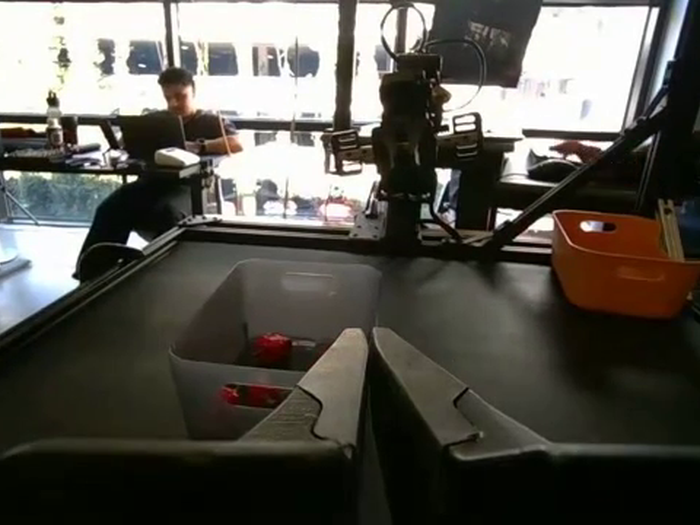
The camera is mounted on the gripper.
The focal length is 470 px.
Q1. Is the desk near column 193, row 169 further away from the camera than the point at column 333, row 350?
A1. Yes

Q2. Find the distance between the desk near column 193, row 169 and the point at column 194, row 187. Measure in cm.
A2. 25.7 centimeters

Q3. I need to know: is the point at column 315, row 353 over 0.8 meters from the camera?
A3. No

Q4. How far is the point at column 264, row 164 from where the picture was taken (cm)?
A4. 307.8 centimeters

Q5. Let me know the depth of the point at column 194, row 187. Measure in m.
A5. 2.316 meters

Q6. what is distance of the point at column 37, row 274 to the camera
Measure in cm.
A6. 274.5 centimeters

